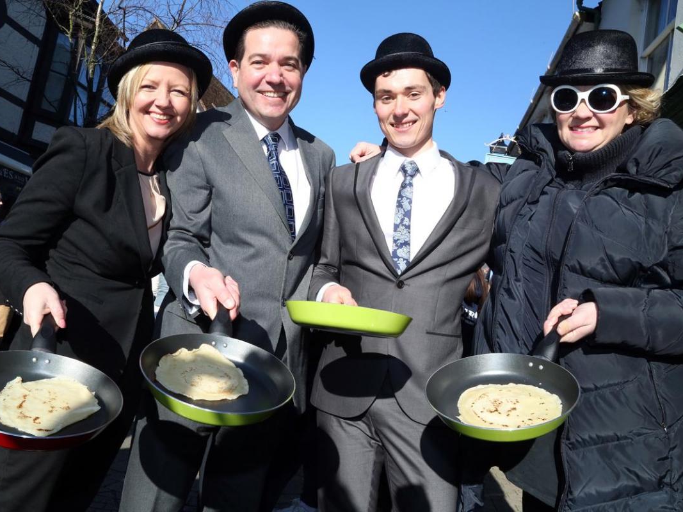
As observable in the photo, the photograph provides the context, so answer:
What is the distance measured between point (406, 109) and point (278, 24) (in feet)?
2.17

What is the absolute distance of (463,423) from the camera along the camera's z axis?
1.90 m

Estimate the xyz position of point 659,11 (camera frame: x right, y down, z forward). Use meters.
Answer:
(5.53, -4.26, 10.93)

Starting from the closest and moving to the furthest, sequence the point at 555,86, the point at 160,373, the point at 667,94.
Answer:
the point at 160,373, the point at 555,86, the point at 667,94

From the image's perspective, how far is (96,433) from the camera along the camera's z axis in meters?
1.68

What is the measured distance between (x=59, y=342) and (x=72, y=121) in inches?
606

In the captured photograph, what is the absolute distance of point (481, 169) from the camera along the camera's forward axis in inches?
110

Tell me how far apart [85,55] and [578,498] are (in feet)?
40.0

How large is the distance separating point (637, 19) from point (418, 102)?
416 inches

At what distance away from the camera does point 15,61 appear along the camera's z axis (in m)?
13.3

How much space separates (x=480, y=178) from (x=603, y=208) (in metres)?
0.61

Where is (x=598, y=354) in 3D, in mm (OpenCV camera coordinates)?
(893, 342, 2185)

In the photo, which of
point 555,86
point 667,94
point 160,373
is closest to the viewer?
point 160,373

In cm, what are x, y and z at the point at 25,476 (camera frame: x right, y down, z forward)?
(-111, 77, 214)

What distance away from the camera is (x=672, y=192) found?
2140 mm

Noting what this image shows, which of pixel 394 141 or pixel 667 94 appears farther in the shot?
pixel 667 94

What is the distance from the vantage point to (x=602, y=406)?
2.13 m

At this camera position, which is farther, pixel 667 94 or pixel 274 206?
pixel 667 94

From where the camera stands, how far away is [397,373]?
98.8 inches

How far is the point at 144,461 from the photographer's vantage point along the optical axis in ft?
7.91

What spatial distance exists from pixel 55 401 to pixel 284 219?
3.70 ft

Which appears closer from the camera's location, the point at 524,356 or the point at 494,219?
the point at 524,356

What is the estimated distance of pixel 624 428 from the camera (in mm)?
2082
